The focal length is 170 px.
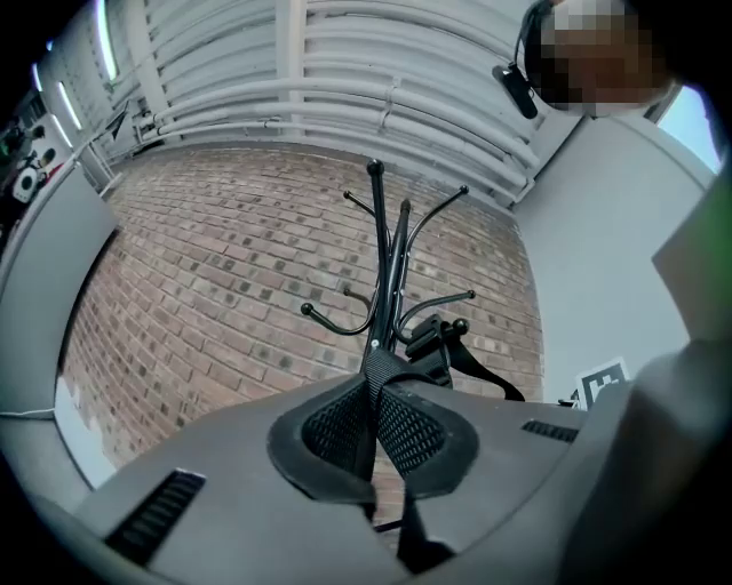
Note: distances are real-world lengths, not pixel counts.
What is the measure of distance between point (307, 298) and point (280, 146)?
119.6 centimetres

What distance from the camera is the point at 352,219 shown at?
723mm

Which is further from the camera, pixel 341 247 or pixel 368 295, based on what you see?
pixel 341 247

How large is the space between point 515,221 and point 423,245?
3.429ft

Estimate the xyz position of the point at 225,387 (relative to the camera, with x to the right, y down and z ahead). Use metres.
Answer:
(-0.419, 0.293, 0.397)

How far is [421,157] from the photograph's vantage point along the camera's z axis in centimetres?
97.2

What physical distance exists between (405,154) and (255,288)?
1.217 meters

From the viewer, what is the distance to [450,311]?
0.621m

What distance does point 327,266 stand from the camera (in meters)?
0.611

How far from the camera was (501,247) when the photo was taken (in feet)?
2.819

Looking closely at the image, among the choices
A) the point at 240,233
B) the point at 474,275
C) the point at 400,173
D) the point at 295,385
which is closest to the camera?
the point at 295,385

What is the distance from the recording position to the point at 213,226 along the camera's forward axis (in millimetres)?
600

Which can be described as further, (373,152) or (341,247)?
(373,152)

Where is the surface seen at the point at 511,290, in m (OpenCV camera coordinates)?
(0.758, -0.002, 0.733)

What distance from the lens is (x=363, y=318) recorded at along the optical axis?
0.557 metres

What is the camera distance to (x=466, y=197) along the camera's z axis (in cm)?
101.2

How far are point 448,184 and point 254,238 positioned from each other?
4.099ft

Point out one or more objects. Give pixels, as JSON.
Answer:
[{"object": "strap", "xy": [378, 369]}]
